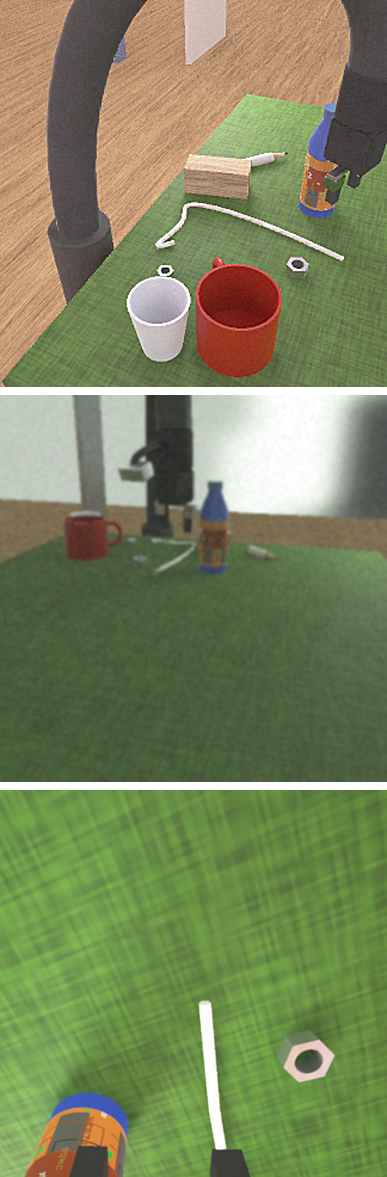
### Should the hand be moved left or right to match up with the nut near (310, 1063)?
A) left
B) right
B

### Tell me how much farther the gripper must advance to line up with the nut near (310, 1063).
A) 7.7 centimeters
B) 12.1 centimeters
A

